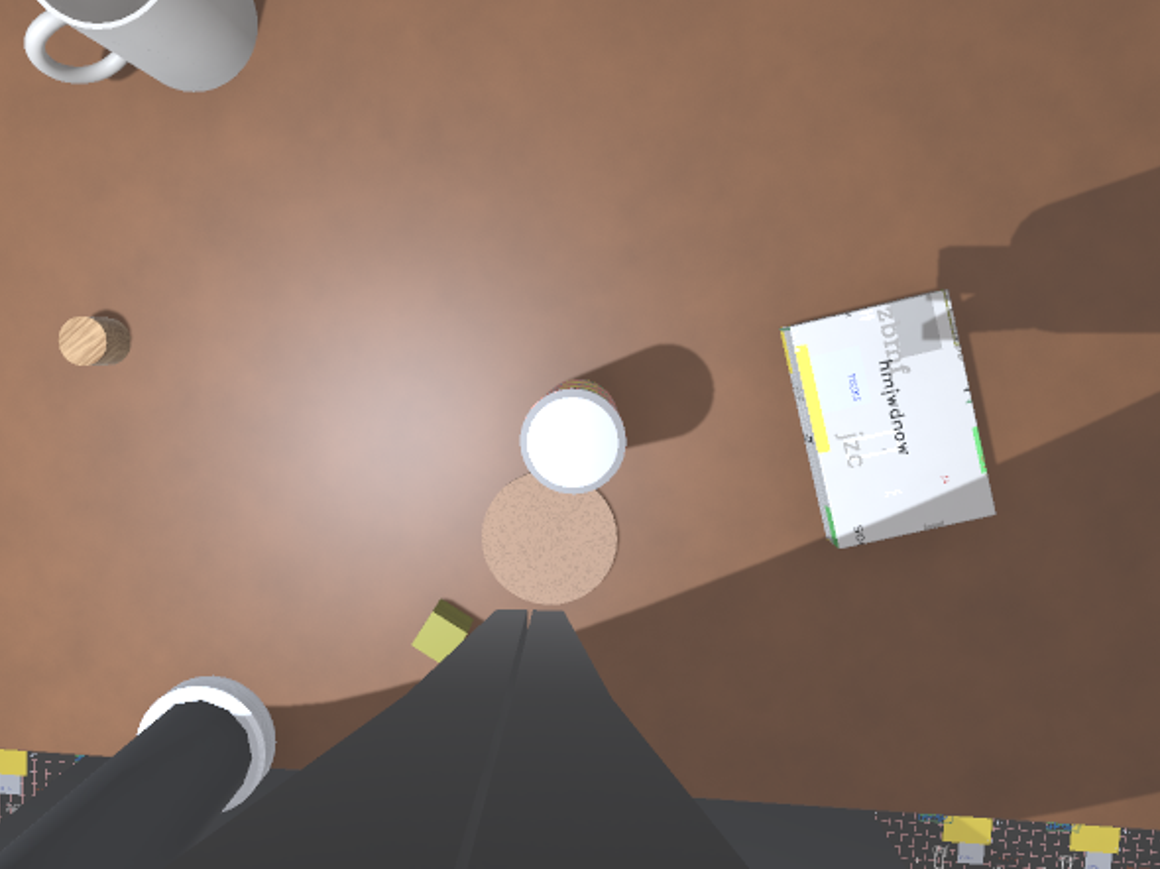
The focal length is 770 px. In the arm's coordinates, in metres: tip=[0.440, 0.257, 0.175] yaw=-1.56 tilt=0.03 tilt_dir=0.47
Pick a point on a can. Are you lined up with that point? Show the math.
Can: pixel (573, 437)
Spot straight below the gripper: (568, 460)
Error right in the image ≈ 0.002 m
Error up in the image ≈ 0.011 m
Image right, in the arm's axes = (cos(yaw), sin(yaw)) = (cos(-1.56), sin(-1.56)) = (0.011, -1.000)
Image up, in the arm's axes = (-sin(yaw), cos(yaw)) = (1.000, 0.011)
Move = error right * image right + error up * image up = 0.002 * (0.011, -1.000) + 0.011 * (1.000, 0.011) = (0.011, -0.002) m
New position = tip + move = (0.440, 0.257) + (0.011, -0.002) = (0.451, 0.255) m
Length of the move = sqrt(0.011^2 + (-0.002)^2) = 0.011 m
Lined up (within 0.02 m)? 0.011 < 0.02, so yes
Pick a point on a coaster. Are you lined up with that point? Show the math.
Coaster: pixel (547, 541)
Spot straight below the gripper: (568, 460)
Error right in the image ≈ -0.018 m
Error up in the image ≈ -0.074 m
Image right, in the arm's axes = (cos(yaw), sin(yaw)) = (cos(-1.56), sin(-1.56)) = (0.011, -1.000)
Image up, in the arm's axes = (-sin(yaw), cos(yaw)) = (1.000, 0.011)
Move = error right * image right + error up * image up = -0.018 * (0.011, -1.000) + (-0.074) * (1.000, 0.011) = (-0.074, 0.017) m
New position = tip + move = (0.440, 0.257) + (-0.074, 0.017) = (0.366, 0.274) m
Length of the move = sqrt((-0.074)^2 + 0.017^2) = 0.076 m
Lined up (within 0.02 m)? 0.076 >= 0.02, so no
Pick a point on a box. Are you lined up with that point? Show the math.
Box: pixel (887, 419)
Spot straight below the gripper: (568, 460)
Error right in the image ≈ 0.195 m
Error up in the image ≈ 0.013 m
Image right, in the arm's axes = (cos(yaw), sin(yaw)) = (cos(-1.56), sin(-1.56)) = (0.011, -1.000)
Image up, in the arm's axes = (-sin(yaw), cos(yaw)) = (1.000, 0.011)
Move = error right * image right + error up * image up = 0.195 * (0.011, -1.000) + 0.013 * (1.000, 0.011) = (0.015, -0.195) m
New position = tip + move = (0.440, 0.257) + (0.015, -0.195) = (0.455, 0.062) m
Length of the move = sqrt(0.015^2 + (-0.195)^2) = 0.196 m
Lined up (within 0.02 m)? 0.196 >= 0.02, so no
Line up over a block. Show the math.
Block: pixel (443, 632)
Spot straight below the gripper: (568, 460)
Error right in the image ≈ -0.084 m
Error up in the image ≈ -0.129 m
Image right, in the arm's axes = (cos(yaw), sin(yaw)) = (cos(-1.56), sin(-1.56)) = (0.011, -1.000)
Image up, in the arm's axes = (-sin(yaw), cos(yaw)) = (1.000, 0.011)
Move = error right * image right + error up * image up = -0.084 * (0.011, -1.000) + (-0.129) * (1.000, 0.011) = (-0.130, 0.083) m
New position = tip + move = (0.440, 0.257) + (-0.130, 0.083) = (0.310, 0.340) m
Length of the move = sqrt((-0.130)^2 + 0.083^2) = 0.154 m
Lined up to begin with (within 0.02 m)? 0.154 >= 0.02, so no
